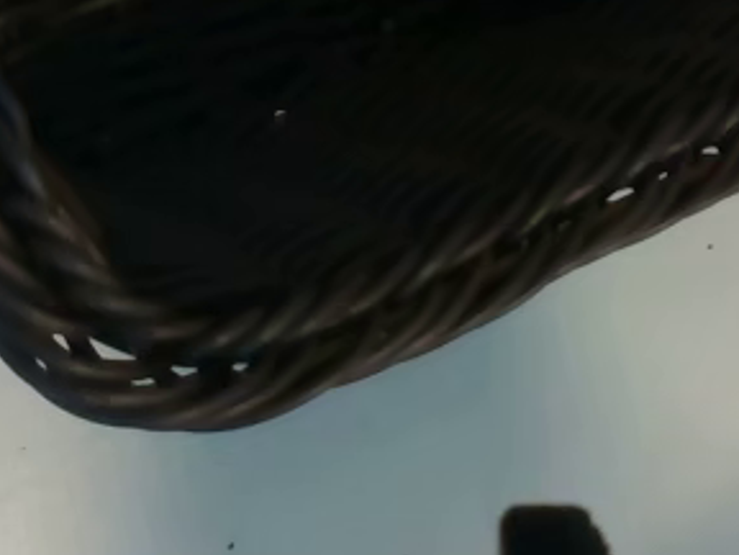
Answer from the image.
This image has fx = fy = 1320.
Measured from the camera, the surface at (116, 420) is 6.3 inches away.
In camera coordinates, the surface at (209, 476) has a depth of 9.6 inches.
The surface at (455, 402) lies at roughly 10.6 inches from the camera.
Of the surface at (337, 371) and the surface at (458, 60), the lower depth value goes to the surface at (337, 371).
